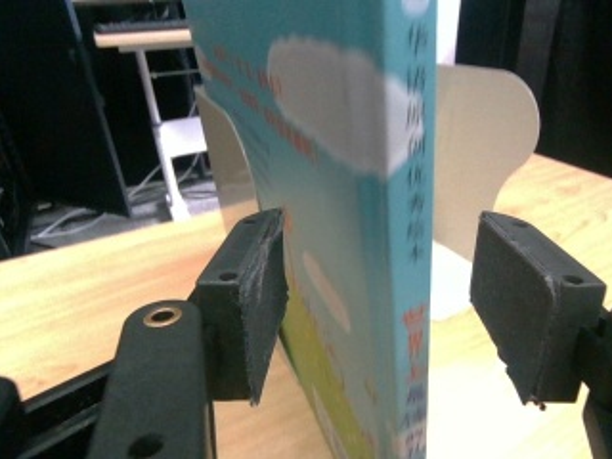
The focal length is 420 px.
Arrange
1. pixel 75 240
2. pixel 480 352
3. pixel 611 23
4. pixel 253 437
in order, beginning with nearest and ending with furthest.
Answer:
pixel 253 437, pixel 480 352, pixel 611 23, pixel 75 240

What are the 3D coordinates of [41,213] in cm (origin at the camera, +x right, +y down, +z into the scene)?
(-122.1, -7.5, 203.0)

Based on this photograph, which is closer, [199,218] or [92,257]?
[92,257]

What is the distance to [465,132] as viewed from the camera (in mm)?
346

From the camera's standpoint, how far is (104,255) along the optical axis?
0.44m

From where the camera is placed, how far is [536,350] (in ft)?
0.24

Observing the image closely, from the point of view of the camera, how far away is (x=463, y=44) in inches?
58.27

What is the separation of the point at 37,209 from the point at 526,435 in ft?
7.48

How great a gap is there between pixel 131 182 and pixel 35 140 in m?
0.42

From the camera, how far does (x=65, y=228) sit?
1.89m

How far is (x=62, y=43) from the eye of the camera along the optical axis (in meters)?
1.43

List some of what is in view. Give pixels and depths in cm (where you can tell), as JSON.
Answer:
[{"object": "white rack", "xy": [482, 144], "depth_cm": 33.1}, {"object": "upright book", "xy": [358, 192]}]

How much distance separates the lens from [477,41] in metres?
1.43

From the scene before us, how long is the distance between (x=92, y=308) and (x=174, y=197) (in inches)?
63.40

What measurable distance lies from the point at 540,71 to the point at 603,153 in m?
0.37

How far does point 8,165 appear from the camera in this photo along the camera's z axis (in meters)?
1.78

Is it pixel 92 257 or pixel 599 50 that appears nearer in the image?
pixel 92 257

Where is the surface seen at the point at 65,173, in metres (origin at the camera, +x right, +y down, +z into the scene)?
(-0.946, -0.224, 1.729)
